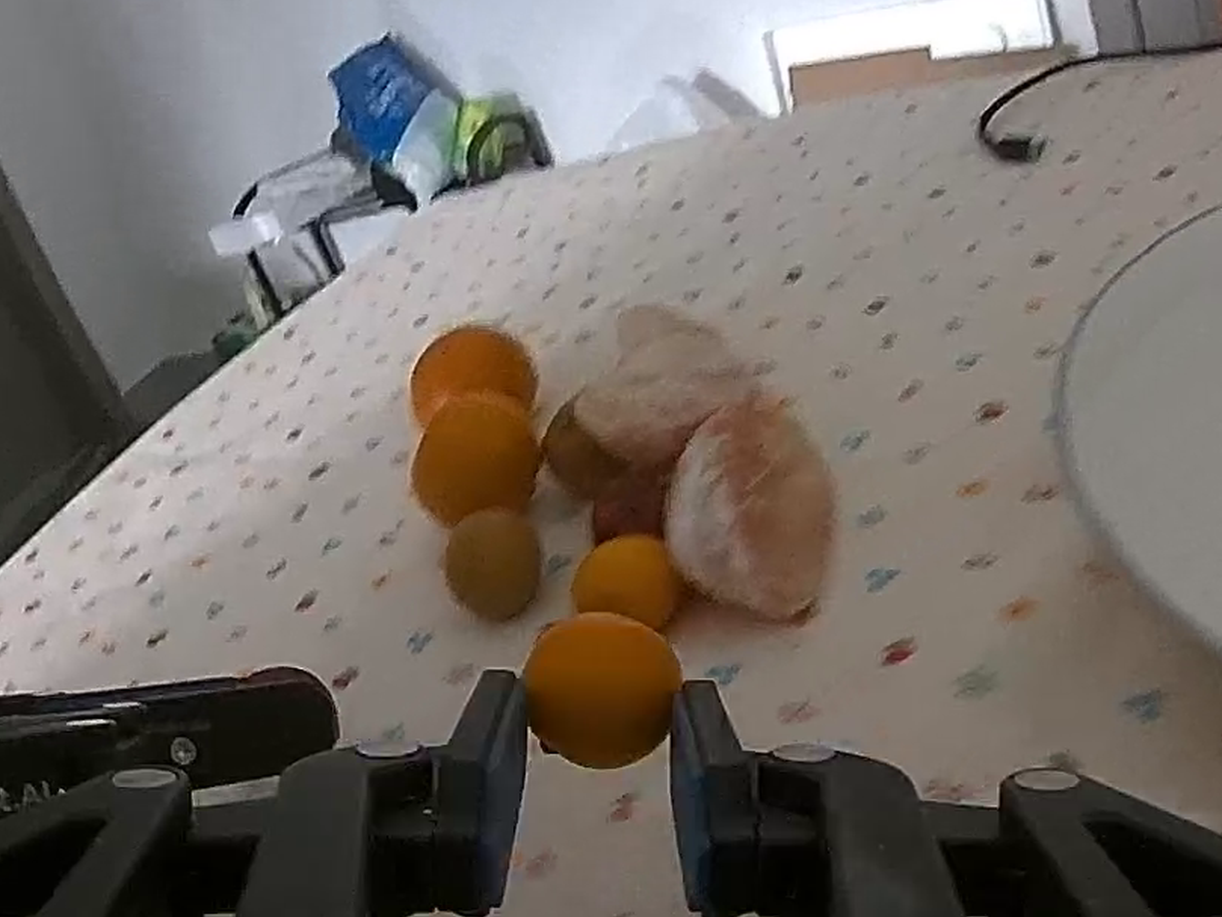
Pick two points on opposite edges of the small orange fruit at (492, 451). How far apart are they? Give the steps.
Real size ≈ 3.6 cm
Endpoints: (413, 469), (537, 442)
Size in the image = √((537 − 413)² + (469 − 442)²) = 127 px
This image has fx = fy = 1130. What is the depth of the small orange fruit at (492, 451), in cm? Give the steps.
Depth = focal length × real size ÷ size in the image = 1130 × 3.6 ÷ 127 = 32.0 cm
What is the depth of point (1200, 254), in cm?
24.6
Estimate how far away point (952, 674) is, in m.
0.212
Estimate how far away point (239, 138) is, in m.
2.360
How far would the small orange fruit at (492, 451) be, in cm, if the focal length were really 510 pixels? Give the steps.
Depth = focal length × real size ÷ size in the image = 510 × 3.6 ÷ 127 = 14.5 cm
